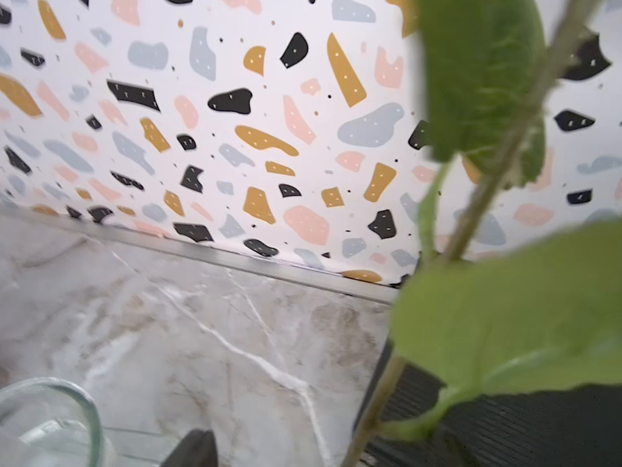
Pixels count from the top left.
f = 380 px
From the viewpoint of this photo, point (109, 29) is 14 inches away.
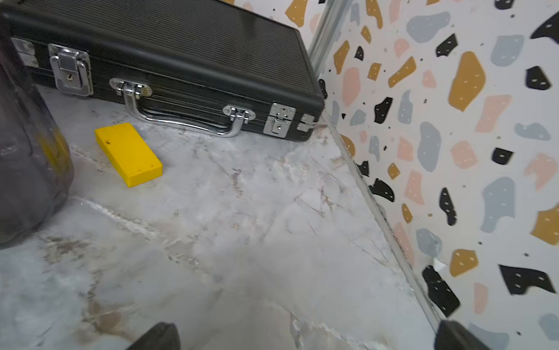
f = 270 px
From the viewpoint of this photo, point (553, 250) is 9 inches away.
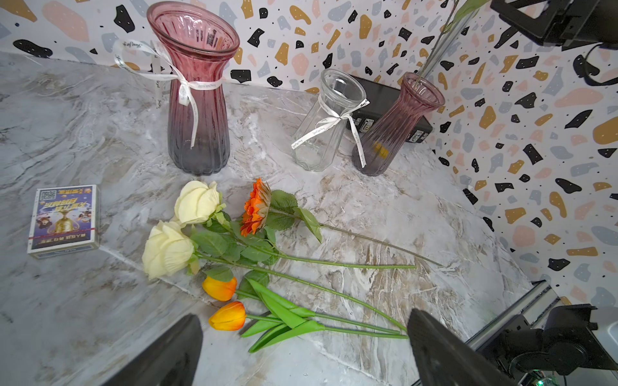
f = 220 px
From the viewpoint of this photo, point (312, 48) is 24 inches away.
